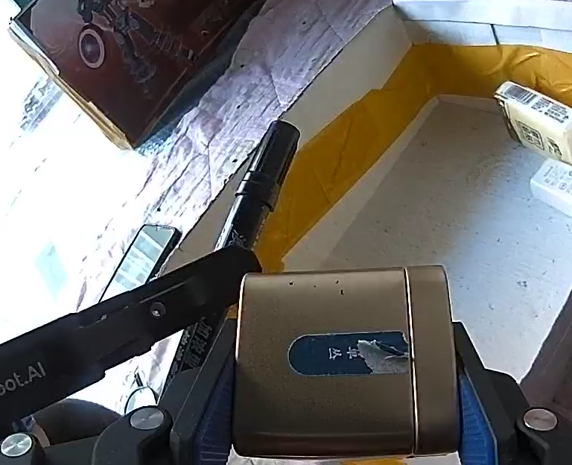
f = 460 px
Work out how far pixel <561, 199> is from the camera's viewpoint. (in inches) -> Around 10.7 in.
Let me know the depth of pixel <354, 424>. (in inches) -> Around 3.6 in.
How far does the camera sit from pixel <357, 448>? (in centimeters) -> Around 9.0 cm.
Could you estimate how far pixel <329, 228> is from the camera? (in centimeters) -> Around 37.9 cm.
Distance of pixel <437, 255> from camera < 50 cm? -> Yes.
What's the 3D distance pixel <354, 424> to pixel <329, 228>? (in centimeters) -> Around 29.2 cm.
